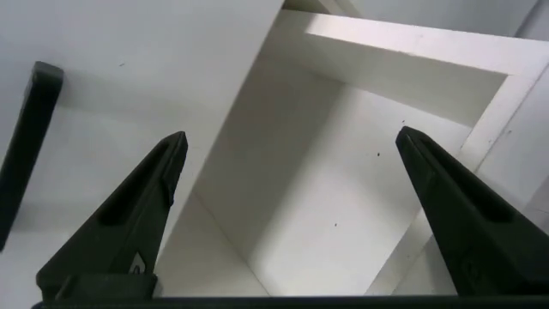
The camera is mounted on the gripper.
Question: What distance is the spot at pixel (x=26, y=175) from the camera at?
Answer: 5 in

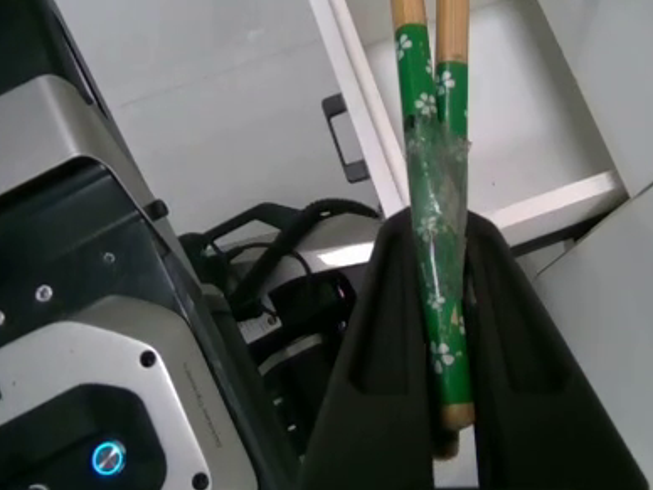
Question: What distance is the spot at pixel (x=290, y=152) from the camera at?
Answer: 42 in

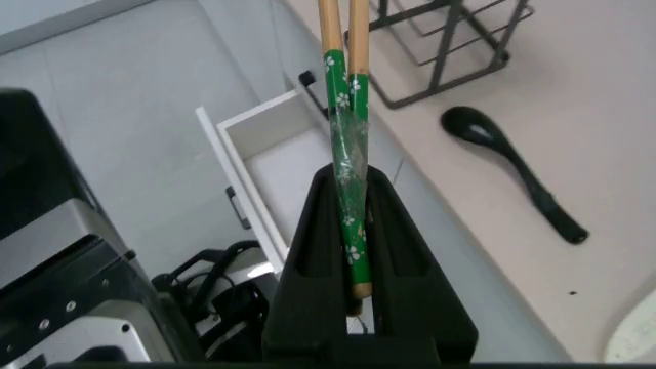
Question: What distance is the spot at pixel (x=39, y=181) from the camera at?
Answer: 14 in

